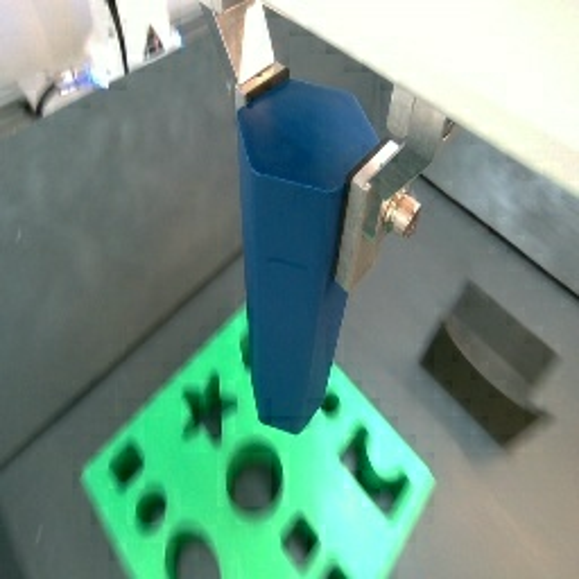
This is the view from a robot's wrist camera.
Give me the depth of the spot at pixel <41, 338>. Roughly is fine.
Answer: 15 inches
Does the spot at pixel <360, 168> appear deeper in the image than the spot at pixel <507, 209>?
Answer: no
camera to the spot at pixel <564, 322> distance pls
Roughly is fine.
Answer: 19 inches
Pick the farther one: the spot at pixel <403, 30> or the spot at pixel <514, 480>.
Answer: the spot at pixel <514, 480>
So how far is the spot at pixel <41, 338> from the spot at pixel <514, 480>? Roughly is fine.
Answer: 21 inches
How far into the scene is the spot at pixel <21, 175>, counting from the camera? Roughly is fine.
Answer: 14 inches
